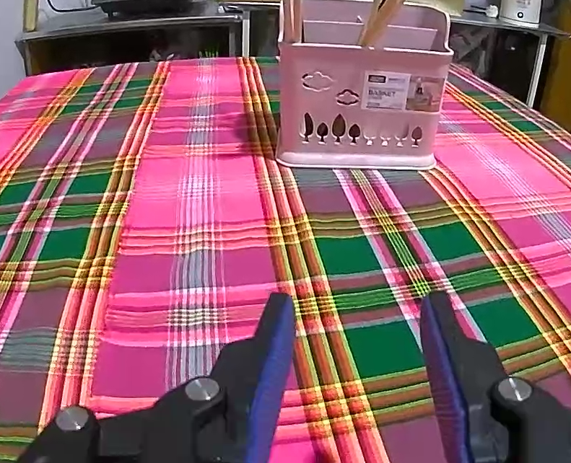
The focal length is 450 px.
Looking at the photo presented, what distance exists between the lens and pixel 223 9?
1.178 m

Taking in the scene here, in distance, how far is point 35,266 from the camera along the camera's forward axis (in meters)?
0.270

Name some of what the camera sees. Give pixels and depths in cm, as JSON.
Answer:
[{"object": "pink plastic utensil basket", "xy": [362, 106], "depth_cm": 35.4}, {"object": "steel counter", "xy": [181, 19], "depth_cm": 112.4}, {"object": "plaid tablecloth", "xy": [73, 272], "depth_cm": 26.7}]

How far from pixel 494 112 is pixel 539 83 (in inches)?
46.70

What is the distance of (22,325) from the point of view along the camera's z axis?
0.227 metres

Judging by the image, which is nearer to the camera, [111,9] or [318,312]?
[318,312]

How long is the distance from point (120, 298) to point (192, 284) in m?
0.045

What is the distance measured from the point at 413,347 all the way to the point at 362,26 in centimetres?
27.5

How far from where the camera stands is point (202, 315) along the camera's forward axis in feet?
0.798

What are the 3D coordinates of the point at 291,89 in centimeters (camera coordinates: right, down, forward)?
(0.3, -11.5, 35.0)

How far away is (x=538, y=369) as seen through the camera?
0.203 meters

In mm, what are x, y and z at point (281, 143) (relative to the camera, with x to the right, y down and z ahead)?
(-5, -77, 386)

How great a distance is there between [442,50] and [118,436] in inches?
14.78

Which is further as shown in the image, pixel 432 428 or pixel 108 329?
pixel 108 329

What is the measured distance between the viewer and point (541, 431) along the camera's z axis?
0.199ft

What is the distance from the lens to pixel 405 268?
277 millimetres

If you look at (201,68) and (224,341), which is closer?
(224,341)

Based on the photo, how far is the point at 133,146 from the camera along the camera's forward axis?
0.414m
